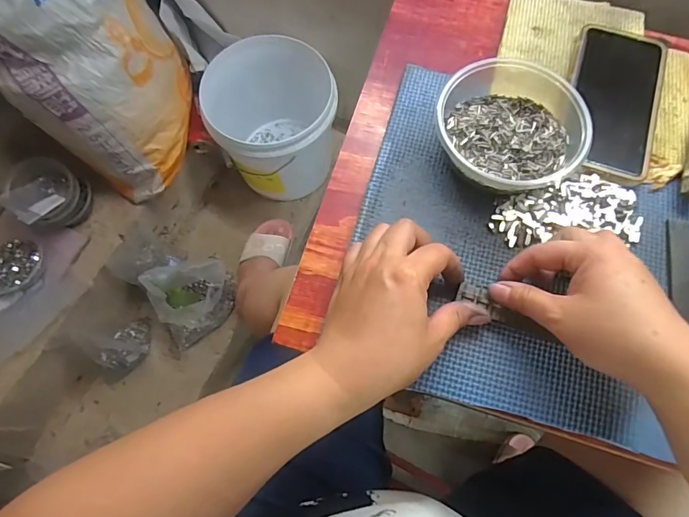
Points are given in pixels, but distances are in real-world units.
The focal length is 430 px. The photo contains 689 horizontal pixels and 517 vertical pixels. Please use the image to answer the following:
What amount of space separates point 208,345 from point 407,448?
0.516 meters

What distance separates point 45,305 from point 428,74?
0.843 m

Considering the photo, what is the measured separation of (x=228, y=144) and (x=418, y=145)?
24.26 inches

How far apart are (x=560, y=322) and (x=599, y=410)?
0.091 metres

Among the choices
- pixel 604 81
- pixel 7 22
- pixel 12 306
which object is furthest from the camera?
pixel 12 306

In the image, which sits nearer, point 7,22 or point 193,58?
point 7,22

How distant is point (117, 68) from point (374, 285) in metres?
0.693

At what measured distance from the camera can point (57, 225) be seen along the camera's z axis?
2.775 feet

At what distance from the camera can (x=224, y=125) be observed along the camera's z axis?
1029 mm

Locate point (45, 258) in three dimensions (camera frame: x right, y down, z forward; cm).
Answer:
(-58.5, -0.1, 85.1)

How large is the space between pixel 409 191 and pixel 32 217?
0.753 m

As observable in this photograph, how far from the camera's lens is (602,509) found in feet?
1.337

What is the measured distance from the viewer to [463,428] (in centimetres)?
100.7

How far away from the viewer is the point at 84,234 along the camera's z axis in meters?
0.903

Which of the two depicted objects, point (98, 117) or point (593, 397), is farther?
point (98, 117)

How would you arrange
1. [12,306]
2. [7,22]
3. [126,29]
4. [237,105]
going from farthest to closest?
1. [237,105]
2. [12,306]
3. [126,29]
4. [7,22]

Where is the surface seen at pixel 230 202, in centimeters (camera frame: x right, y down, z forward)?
(-29.0, -14.1, 110.3)

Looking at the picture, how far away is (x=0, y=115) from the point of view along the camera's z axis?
0.855 metres

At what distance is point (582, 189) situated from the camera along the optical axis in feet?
1.160

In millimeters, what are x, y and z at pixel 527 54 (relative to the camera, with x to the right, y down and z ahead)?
(174, -194, 414)

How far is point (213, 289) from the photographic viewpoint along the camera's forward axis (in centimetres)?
91.5

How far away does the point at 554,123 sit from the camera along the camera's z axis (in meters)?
0.351

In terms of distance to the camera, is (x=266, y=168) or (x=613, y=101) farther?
(x=266, y=168)
